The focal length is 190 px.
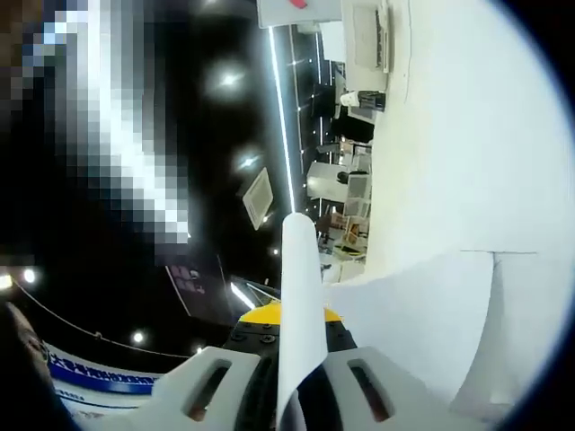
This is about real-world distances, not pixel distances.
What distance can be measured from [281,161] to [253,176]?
124.5 centimetres

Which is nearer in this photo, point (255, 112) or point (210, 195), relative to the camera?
point (210, 195)

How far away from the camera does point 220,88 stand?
90.36 inches

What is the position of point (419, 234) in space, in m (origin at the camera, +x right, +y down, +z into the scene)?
(0.159, 0.020, 0.191)

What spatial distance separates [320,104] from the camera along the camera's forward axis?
8.661ft

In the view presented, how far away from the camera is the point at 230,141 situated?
2845mm

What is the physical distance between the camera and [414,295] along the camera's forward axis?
159 mm

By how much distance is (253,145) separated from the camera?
336.2cm

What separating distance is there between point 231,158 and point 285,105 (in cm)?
224.9

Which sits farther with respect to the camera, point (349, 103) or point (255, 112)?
point (255, 112)

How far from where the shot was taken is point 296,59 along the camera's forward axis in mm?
3837

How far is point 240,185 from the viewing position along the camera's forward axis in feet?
10.926

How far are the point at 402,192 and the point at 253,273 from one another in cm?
430.1

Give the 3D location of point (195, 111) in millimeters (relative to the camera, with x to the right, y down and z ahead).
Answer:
(-1290, -1474, 2085)

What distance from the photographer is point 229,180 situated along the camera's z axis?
3060 mm

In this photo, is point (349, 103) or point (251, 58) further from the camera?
point (251, 58)

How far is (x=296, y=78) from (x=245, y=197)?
3761 millimetres

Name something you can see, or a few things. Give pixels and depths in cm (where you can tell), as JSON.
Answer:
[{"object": "blue-and-white banner", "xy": [85, 373]}, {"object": "white ceiling sign", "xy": [296, 7]}, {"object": "square ceiling panel", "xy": [259, 199], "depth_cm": 350.3}]
